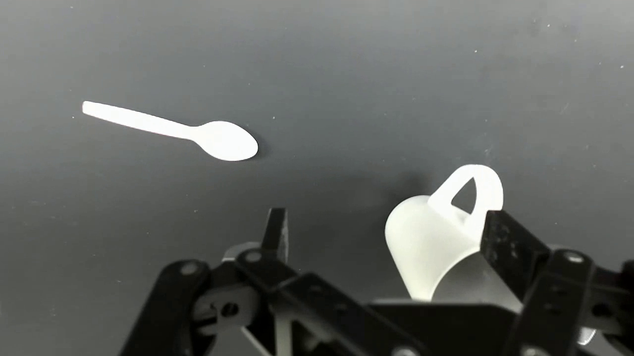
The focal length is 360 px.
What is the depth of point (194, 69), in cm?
30.0
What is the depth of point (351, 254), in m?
0.352
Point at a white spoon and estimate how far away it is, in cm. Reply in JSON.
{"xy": [223, 139], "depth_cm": 31.5}
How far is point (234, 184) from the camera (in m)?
0.326
